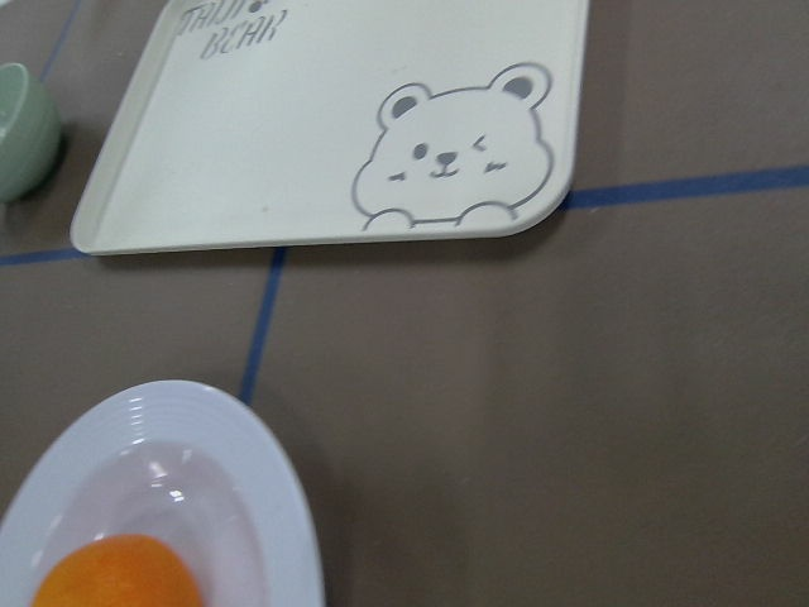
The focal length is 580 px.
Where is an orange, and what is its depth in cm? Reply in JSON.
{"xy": [119, 569], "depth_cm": 26.0}
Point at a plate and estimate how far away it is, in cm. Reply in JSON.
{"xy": [172, 462], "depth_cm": 29.4}
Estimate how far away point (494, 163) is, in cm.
29.8
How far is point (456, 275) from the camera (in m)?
0.285
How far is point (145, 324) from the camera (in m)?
0.379
